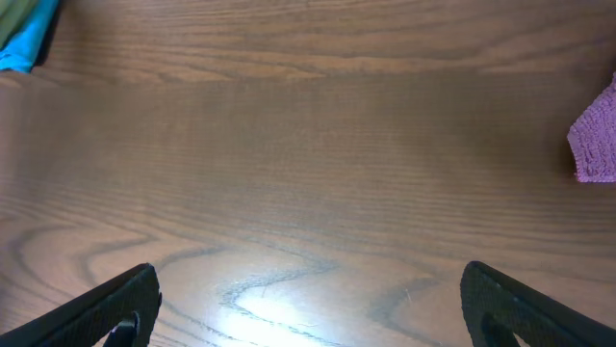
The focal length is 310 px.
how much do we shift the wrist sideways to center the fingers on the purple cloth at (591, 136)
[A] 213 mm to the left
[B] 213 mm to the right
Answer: [B] 213 mm to the right
